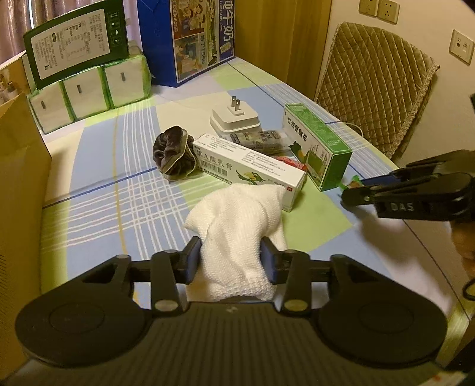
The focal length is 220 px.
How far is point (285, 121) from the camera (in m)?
0.288
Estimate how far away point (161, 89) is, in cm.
43.6
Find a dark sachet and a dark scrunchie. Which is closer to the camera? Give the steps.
Dark sachet: pixel (258, 139), depth ~ 27.8 cm
Dark scrunchie: pixel (174, 157), depth ~ 23.4 cm
Compare the depths: 23.4 < 27.8
Answer: dark scrunchie
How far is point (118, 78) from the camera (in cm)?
34.4
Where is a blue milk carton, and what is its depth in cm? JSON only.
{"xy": [196, 36], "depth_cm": 41.3}
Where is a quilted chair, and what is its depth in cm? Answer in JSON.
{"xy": [377, 89], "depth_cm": 58.9}
